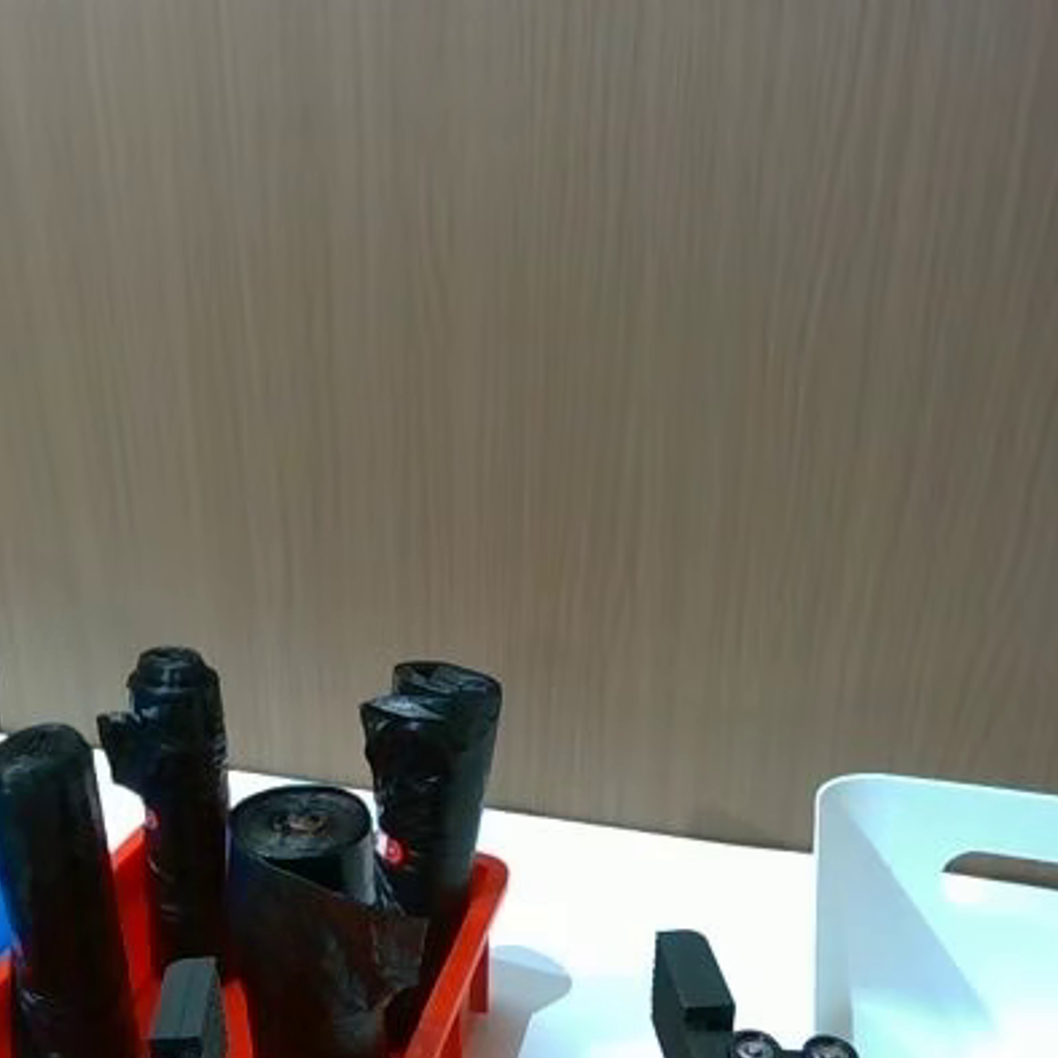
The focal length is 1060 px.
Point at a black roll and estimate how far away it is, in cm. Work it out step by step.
Location: (38, 804)
Opposite edges: (8, 914), (114, 900)
Size in the image = √((114 - 8)² + (914 - 900)²) = 107 px
Physical size ≈ 3.7 cm
Depth = focal length × physical size / size in the image = 1060 × 3.7 / 107 = 36.7 cm
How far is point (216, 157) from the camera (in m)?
0.571
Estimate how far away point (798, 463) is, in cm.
53.5
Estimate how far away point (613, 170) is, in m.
0.513
